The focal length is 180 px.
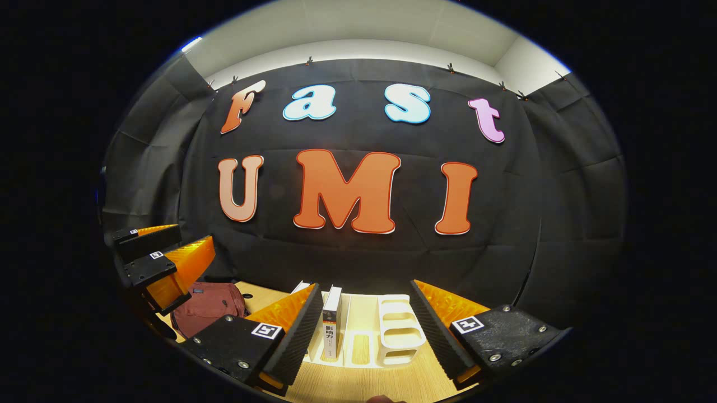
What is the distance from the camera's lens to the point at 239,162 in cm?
63.3

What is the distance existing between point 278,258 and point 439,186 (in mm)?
699

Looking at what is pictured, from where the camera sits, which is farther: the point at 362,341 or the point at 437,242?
the point at 437,242

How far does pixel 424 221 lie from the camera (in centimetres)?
60.0

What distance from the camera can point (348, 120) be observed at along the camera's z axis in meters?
0.618

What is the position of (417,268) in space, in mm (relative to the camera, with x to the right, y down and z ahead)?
(223, 279, 642)

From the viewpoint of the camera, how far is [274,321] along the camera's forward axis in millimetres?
79

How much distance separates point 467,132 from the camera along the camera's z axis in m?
0.586

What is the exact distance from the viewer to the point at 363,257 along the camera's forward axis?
641 millimetres

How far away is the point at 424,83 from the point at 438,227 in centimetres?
73.2

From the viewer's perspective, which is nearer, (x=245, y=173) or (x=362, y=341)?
(x=362, y=341)

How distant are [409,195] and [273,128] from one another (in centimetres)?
62.3

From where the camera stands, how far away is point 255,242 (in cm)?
65.6

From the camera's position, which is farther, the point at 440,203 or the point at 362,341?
the point at 440,203

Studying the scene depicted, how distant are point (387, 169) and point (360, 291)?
0.563m

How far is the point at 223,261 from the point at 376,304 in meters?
0.800

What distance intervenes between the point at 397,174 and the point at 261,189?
20.15 inches

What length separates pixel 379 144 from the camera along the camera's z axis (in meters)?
0.599

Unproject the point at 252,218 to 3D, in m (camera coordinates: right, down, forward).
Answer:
(-0.436, 0.056, 0.639)

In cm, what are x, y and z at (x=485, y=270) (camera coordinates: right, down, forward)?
(56.8, 33.2, 62.3)

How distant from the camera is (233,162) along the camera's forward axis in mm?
631
